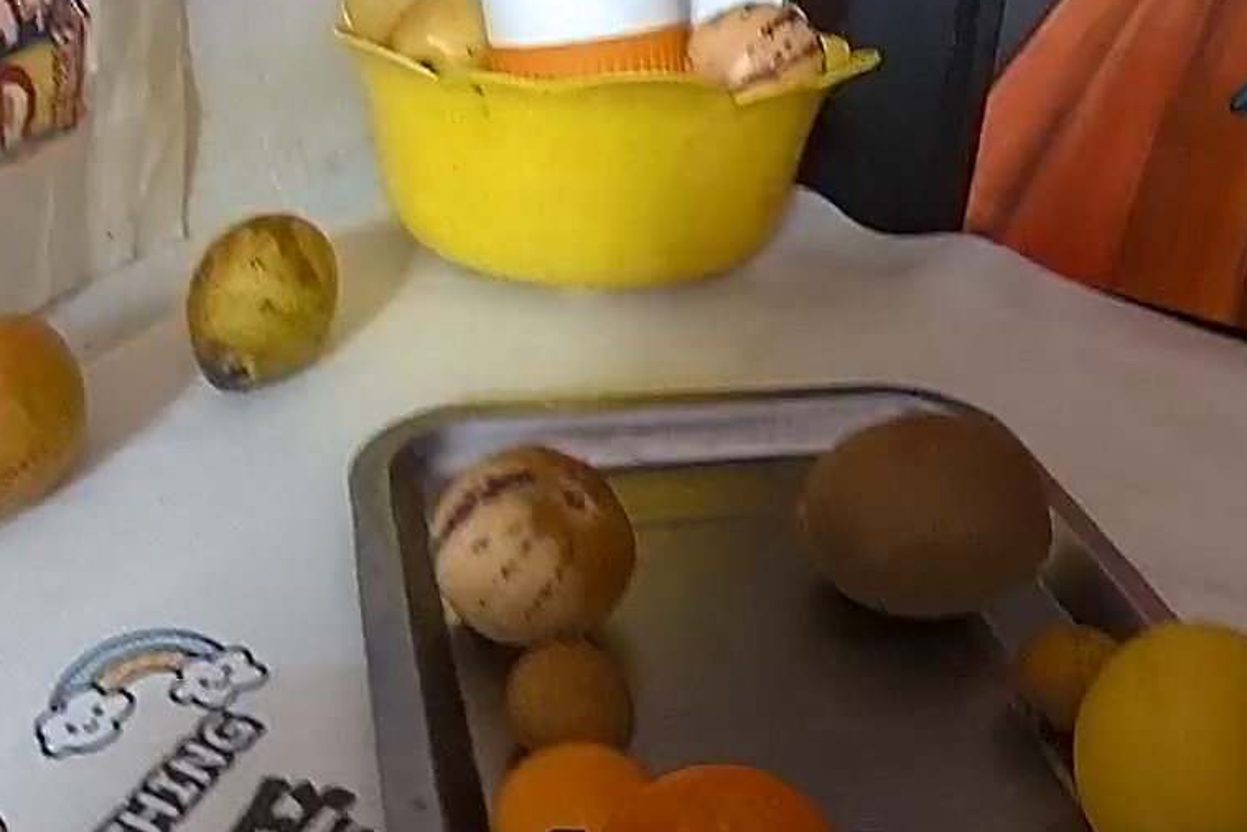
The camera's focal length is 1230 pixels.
Toward the yellow bowl @ (595, 168), does the metal tray @ (750, 696) need to move up or down in the image?
Answer:
up
Is the kiwi to the left or right of the small brown fruit @ (567, 696) in the image?
Answer:
right
Considering the location of the kiwi @ (926, 513), what displacement along the camera's left/right, up/down and forward/back would the metal tray @ (750, 696) need to reach it?
Answer:
0.044 m to the right / 0.045 m up / 0.009 m forward
